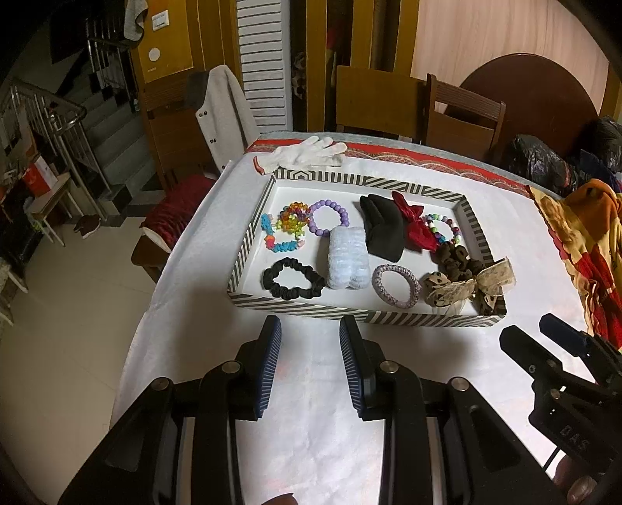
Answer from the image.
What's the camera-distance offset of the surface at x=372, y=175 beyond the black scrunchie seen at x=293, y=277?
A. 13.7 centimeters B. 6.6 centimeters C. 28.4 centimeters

A.

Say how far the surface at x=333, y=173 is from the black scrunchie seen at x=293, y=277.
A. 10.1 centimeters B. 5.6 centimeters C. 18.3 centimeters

C.

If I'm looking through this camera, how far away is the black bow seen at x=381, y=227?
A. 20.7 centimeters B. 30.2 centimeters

B.

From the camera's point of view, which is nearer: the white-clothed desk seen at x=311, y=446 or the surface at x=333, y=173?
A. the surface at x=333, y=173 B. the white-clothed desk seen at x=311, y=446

B.

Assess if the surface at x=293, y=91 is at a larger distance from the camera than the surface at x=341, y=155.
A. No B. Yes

B.

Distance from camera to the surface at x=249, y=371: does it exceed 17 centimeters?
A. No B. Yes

A.

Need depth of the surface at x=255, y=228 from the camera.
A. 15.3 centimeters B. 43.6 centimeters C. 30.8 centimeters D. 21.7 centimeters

C.

